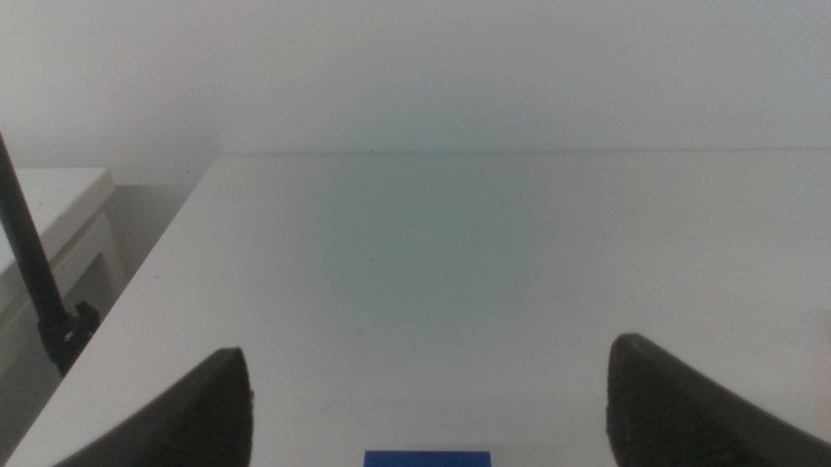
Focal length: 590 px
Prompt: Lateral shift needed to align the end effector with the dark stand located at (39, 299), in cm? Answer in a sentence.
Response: I'd say 29.3 centimetres to the left.

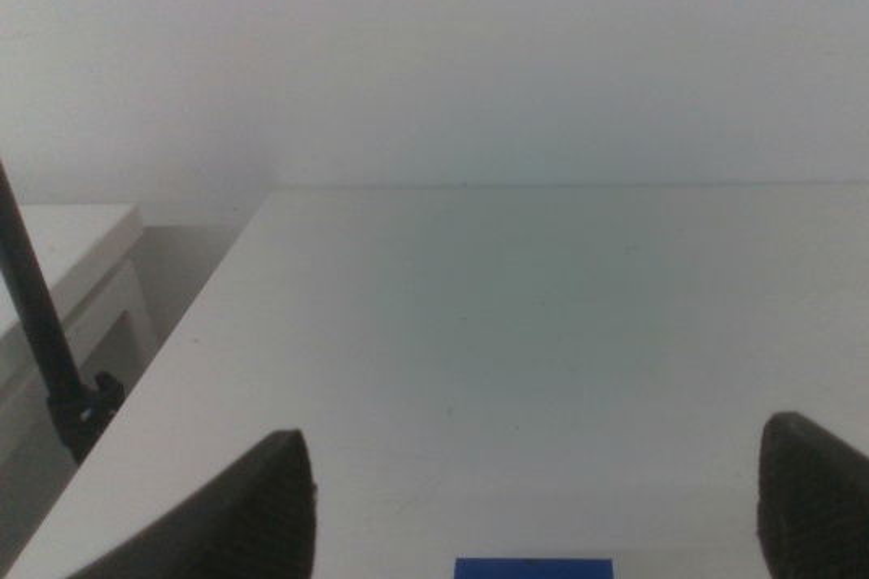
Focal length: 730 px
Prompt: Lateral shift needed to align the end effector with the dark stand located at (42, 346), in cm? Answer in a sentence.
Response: I'd say 29.3 centimetres to the left.

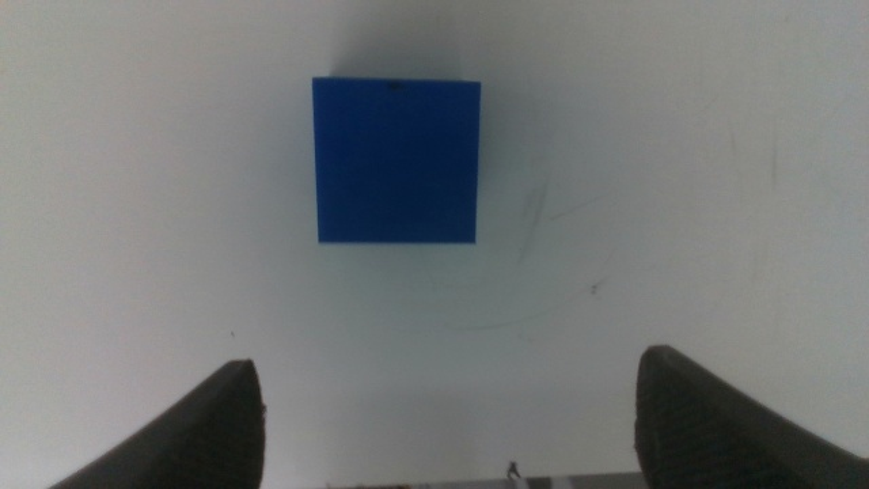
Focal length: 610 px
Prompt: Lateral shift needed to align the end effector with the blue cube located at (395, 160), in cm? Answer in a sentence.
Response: I'd say 1.6 centimetres to the left.

